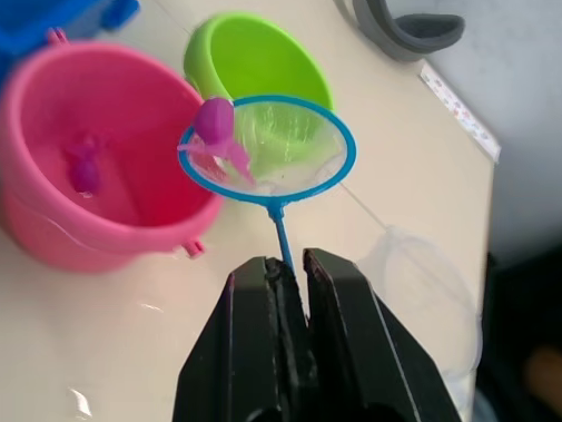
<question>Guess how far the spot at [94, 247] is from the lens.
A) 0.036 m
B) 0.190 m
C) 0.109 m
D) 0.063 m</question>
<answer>B</answer>
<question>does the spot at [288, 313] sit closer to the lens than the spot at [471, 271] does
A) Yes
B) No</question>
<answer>A</answer>
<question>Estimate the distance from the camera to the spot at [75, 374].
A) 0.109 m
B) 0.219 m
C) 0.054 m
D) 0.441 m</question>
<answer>B</answer>
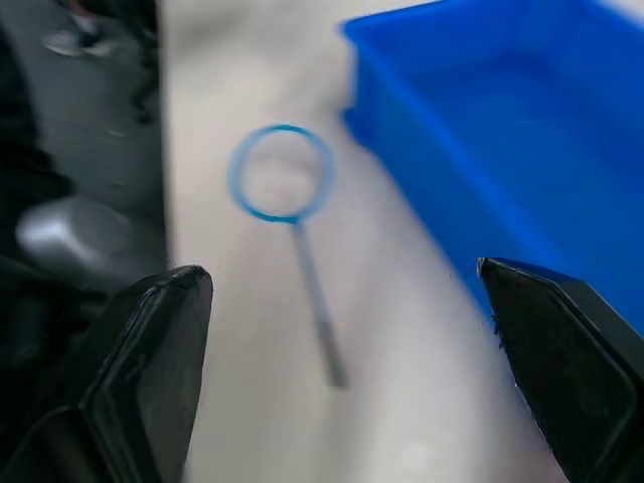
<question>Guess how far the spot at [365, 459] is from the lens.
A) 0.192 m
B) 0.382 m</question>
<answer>A</answer>
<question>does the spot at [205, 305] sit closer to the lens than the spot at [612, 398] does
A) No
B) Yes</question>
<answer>A</answer>
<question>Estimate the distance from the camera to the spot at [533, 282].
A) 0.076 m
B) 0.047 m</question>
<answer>A</answer>
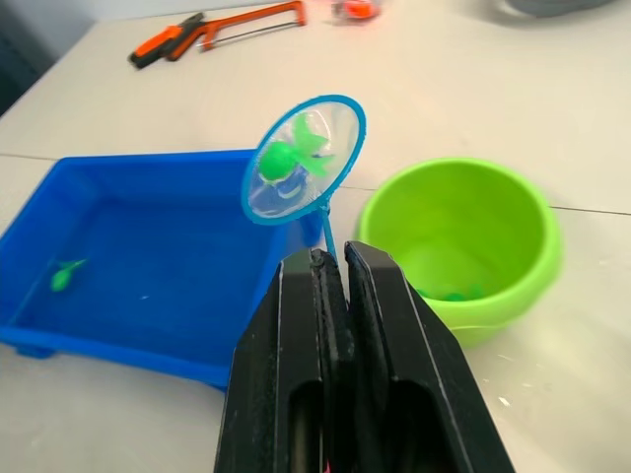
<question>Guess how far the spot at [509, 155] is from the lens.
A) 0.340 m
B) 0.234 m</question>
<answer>A</answer>
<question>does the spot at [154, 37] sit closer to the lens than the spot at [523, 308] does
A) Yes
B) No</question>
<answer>B</answer>
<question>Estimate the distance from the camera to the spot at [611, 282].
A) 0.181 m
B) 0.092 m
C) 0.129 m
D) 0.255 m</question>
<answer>D</answer>
